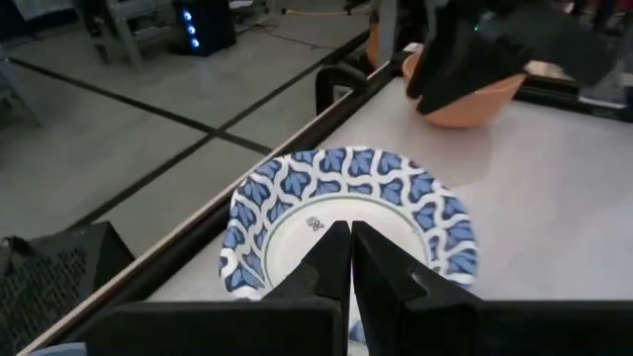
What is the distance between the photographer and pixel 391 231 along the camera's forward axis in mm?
278

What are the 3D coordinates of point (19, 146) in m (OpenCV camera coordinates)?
(-1.872, -0.213, 1.972)

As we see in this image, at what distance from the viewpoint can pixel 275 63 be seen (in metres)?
2.925

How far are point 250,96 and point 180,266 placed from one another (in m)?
2.251

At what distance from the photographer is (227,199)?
34.6 cm

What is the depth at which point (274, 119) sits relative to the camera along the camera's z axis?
83.23 inches

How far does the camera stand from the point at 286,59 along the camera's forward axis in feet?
9.771

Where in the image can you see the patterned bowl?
(347,214)

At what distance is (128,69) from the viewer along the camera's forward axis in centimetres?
297.6

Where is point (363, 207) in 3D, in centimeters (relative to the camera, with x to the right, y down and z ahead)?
(4.2, 2.5, 30.6)

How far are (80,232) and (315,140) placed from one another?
597mm

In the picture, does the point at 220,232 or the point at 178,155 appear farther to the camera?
the point at 178,155

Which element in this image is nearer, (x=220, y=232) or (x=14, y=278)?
(x=220, y=232)

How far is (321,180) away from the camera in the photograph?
0.306 m

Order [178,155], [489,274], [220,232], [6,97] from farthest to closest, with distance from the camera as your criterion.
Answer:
[6,97] → [178,155] → [220,232] → [489,274]

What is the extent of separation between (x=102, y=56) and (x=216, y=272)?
3.926 m

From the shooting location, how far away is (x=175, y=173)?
1.696m

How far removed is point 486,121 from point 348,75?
215 mm
